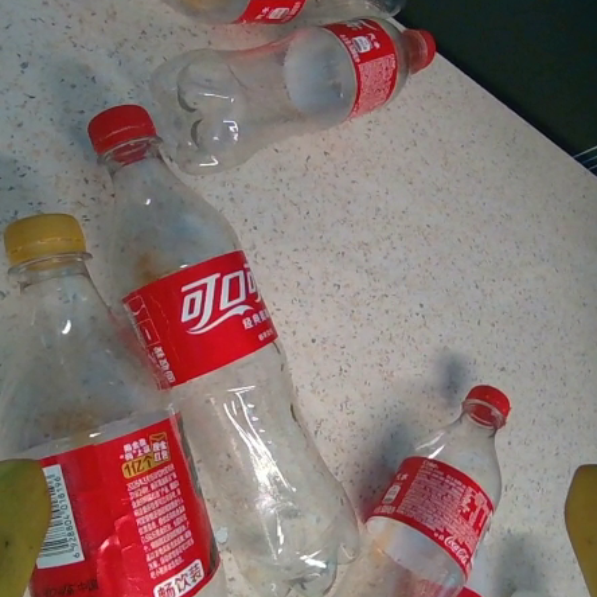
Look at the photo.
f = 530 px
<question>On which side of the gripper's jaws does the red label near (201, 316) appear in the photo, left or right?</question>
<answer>left</answer>
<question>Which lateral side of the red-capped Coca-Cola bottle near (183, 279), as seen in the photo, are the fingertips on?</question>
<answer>right</answer>
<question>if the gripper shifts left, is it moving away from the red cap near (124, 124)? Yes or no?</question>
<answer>no</answer>
